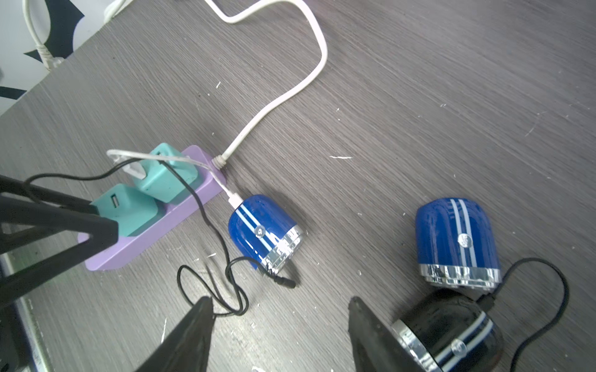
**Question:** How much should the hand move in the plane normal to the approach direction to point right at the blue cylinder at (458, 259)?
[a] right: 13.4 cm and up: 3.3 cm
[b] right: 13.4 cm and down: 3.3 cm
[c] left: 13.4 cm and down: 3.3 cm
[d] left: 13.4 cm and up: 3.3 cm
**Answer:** b

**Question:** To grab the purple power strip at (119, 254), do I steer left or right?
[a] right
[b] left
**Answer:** b

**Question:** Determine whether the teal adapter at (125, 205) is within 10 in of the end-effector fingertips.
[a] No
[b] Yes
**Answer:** b

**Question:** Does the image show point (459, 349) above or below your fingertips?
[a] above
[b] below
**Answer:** b

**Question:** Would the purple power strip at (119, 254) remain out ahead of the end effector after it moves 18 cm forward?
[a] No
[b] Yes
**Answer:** a

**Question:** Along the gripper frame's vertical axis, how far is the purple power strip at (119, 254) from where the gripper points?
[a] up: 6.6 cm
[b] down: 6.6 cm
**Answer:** b

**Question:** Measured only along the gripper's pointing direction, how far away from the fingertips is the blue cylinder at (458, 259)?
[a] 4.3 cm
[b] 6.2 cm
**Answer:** b

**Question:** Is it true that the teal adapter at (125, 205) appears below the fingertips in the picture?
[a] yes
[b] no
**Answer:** b

